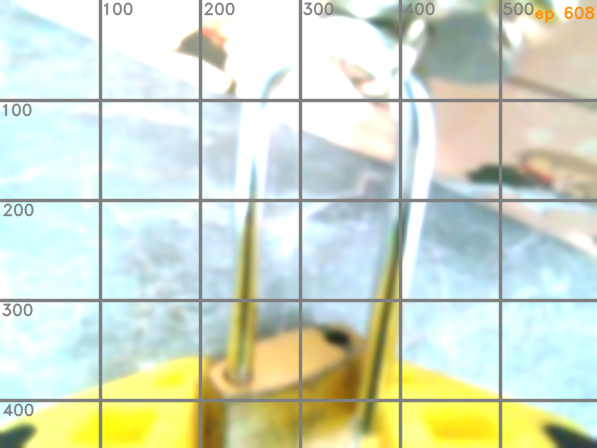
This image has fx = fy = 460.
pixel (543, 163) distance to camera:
7.6 centimetres
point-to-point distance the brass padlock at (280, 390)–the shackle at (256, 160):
3.8 centimetres
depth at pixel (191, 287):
9.6 centimetres
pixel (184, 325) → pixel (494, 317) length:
7.2 centimetres
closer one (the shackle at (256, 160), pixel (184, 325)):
the shackle at (256, 160)
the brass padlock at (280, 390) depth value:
7.5 centimetres
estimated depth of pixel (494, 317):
11.2 centimetres
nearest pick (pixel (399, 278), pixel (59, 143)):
pixel (399, 278)
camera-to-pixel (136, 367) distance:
9.3 centimetres
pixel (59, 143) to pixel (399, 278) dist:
7.2 centimetres
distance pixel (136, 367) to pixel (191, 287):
1.9 centimetres
